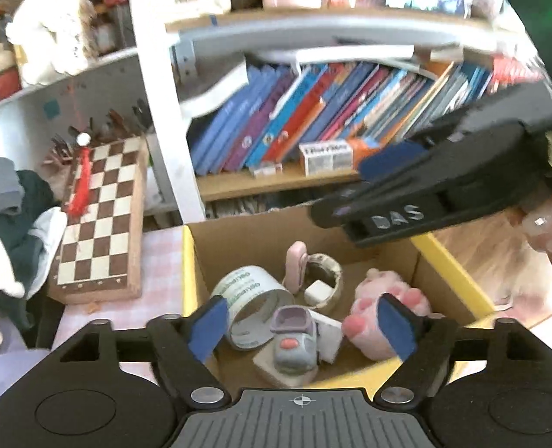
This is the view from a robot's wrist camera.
* **depth at the surface at (528, 337) (cm):** 6.8
* **farther object (the surface at (305, 243) | the surface at (489, 348)):** surface at (305, 243)
* **direct distance the surface at (473, 391)–the surface at (166, 220) (cm):** 60.8
